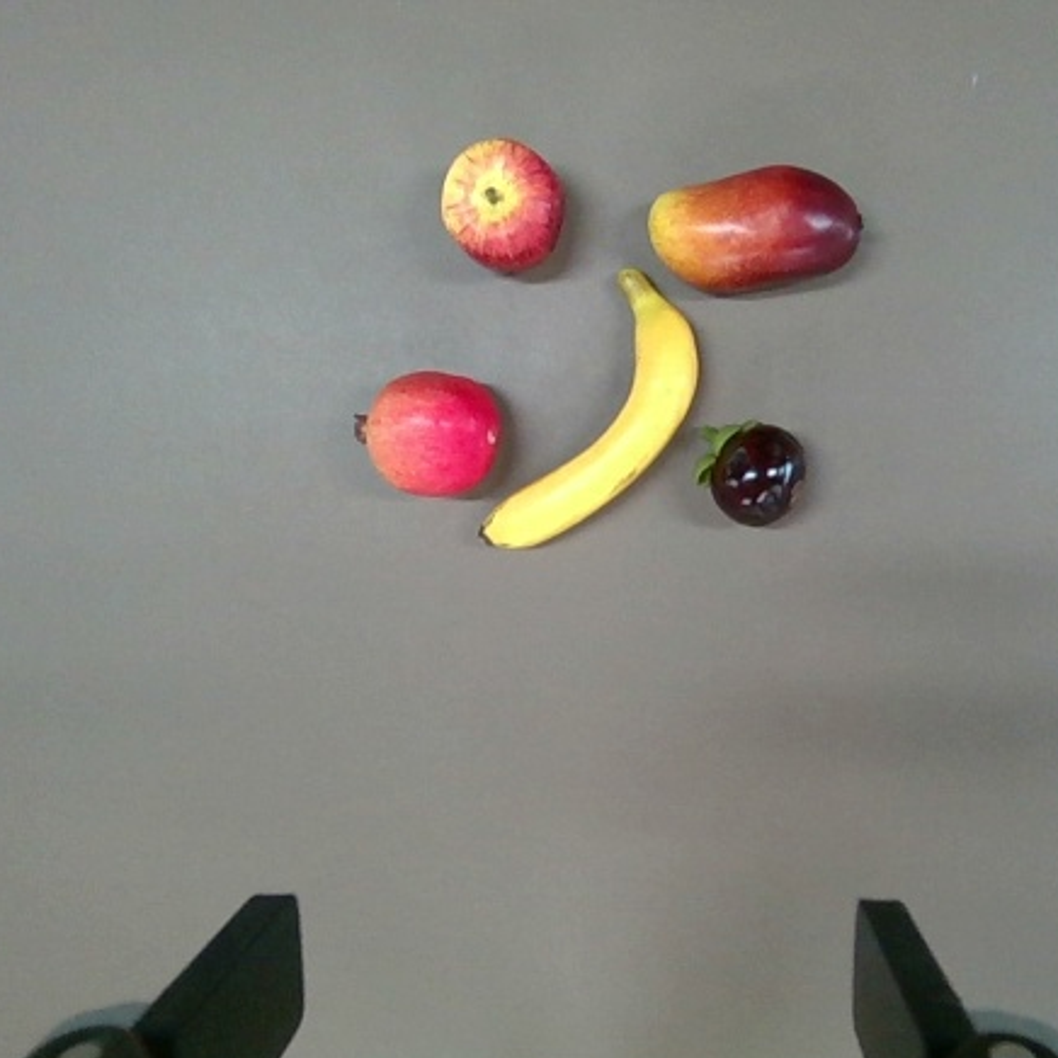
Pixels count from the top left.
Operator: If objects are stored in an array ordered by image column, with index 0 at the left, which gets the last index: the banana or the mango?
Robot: the mango
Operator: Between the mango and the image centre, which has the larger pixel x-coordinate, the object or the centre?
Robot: the object
